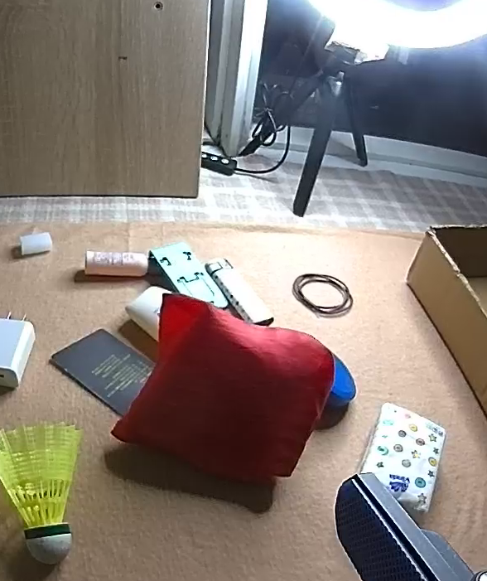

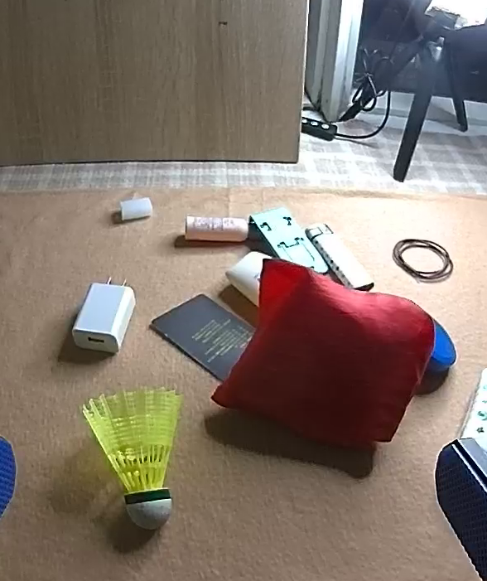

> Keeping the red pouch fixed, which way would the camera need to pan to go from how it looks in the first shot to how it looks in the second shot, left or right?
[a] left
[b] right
[a] left
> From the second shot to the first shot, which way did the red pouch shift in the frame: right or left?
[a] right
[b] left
[b] left
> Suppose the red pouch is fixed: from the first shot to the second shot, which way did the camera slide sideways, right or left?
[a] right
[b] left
[b] left
